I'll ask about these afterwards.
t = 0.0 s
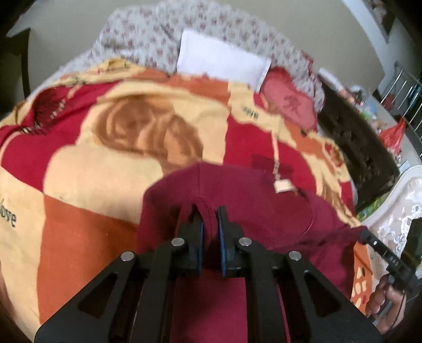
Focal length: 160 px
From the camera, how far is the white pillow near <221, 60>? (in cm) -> Approx. 54.0 cm
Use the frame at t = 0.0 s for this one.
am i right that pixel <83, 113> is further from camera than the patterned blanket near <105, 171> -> Yes
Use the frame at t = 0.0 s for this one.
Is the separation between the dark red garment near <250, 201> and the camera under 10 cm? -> No
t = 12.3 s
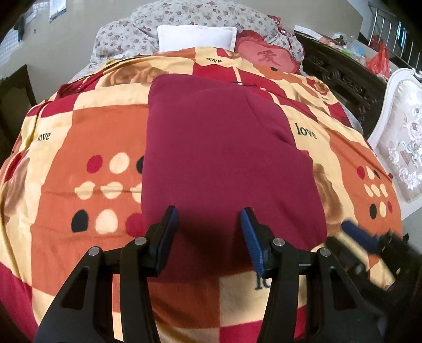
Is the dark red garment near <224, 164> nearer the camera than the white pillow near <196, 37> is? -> Yes
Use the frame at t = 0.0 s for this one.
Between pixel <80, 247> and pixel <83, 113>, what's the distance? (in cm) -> Approx. 19.4 cm
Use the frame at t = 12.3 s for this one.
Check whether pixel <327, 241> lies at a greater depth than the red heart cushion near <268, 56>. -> No
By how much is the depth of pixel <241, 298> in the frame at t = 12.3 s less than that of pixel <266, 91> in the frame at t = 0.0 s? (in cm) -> 53.8 cm
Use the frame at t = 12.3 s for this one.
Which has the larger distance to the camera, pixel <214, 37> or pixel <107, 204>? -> Pixel <214, 37>
